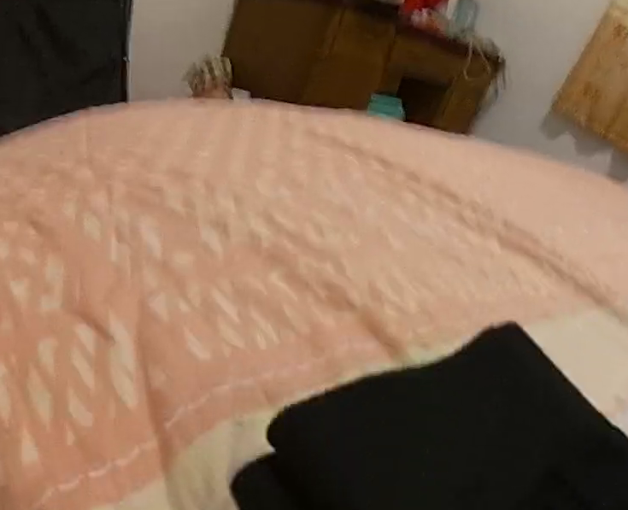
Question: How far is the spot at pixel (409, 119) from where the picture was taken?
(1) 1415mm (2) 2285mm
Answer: 2

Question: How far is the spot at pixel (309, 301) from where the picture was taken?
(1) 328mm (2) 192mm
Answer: 2

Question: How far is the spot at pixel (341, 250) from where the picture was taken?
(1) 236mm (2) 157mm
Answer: 1

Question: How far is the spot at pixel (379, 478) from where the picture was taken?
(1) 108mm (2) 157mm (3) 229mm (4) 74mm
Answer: 1

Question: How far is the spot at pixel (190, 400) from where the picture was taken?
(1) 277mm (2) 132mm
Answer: 2

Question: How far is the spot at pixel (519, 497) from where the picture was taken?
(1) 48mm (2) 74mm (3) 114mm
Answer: 3

